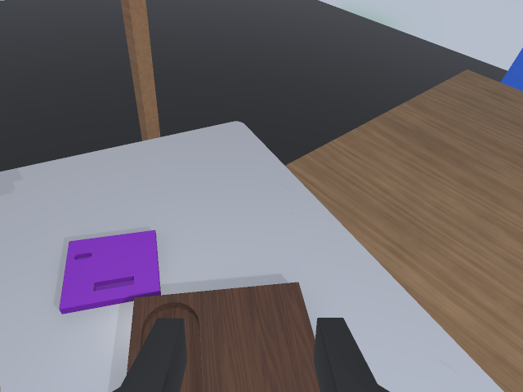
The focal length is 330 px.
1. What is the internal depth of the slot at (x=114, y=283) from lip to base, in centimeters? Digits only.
0.6
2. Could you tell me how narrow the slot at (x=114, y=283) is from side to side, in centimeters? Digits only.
0.8
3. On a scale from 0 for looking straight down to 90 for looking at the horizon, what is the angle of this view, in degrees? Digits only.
47
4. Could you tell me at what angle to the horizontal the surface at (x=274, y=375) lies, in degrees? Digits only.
0
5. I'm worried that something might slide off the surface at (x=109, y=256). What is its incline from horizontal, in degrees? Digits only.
0
